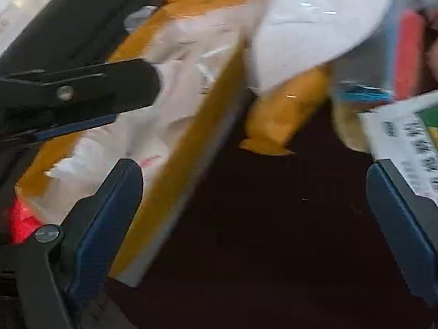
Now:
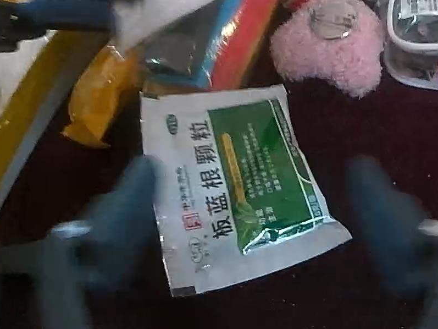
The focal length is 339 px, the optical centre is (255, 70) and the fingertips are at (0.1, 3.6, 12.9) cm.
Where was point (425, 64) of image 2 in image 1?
out of view
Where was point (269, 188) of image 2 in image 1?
out of view
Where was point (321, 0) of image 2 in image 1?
out of view
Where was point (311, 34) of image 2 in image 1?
out of view
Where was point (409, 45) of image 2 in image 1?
out of view
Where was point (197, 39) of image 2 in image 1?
[377, 63]
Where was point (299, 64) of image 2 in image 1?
out of view
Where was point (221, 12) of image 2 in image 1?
[390, 38]
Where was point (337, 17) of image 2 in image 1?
out of view
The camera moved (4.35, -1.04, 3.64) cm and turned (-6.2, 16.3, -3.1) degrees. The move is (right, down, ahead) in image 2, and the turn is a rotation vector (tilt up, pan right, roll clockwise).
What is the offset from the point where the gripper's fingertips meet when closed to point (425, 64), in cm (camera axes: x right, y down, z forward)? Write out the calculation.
Same point in image 1: out of view, so can't triangulate
Estimated depth ≈ 13.7 cm
Right of the camera ≈ 7.6 cm
Down from the camera ≈ -0.3 cm
From the fingertips = (right, down, depth) - fingertips = (7.6, -0.3, 13.7) - (0.1, 3.6, 12.9) = (7.5, -3.9, 0.8) cm
Would closing now pinch that exact spot? no
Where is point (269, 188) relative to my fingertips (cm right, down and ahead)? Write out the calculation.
Same point in image 1: out of view, so can't triangulate
Estimated depth ≈ 12.4 cm
Right of the camera ≈ 0.5 cm
Down from the camera ≈ 4.5 cm
From the fingertips = (right, down, depth) - fingertips = (0.5, 4.5, 12.4) - (0.1, 3.6, 12.9) = (0.4, 0.9, -0.5) cm
Would closing now pinch that exact spot? yes
